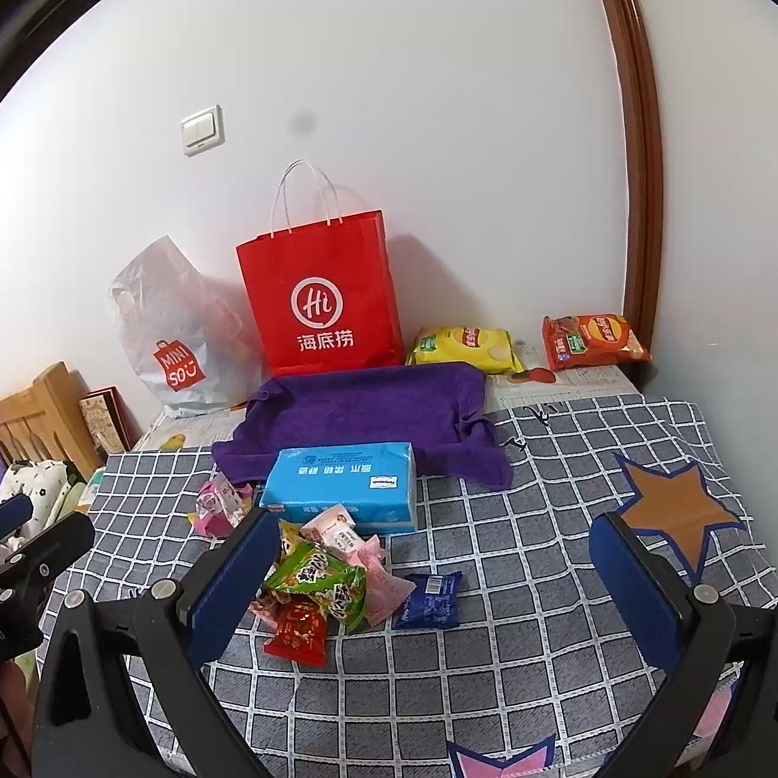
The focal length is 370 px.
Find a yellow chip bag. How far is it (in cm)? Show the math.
Pixel: (487, 349)
Endpoints: (414, 346), (514, 352)
Size in pixels = sqrt((514 - 414)^2 + (352 - 346)^2) = 100 px
Real size: about 16.7 cm
Distance from the camera = focal length * real size / size in pixels = 370 * 16.7 / 100 = 61.8 cm
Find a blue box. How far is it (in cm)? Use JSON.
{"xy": [371, 479], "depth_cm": 34.5}
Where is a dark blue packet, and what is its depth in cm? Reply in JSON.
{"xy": [431, 606], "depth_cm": 27.2}
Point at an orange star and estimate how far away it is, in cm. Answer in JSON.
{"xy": [673, 506], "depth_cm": 33.3}
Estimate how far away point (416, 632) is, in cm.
26.1
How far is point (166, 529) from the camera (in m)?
0.360
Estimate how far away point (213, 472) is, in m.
0.445
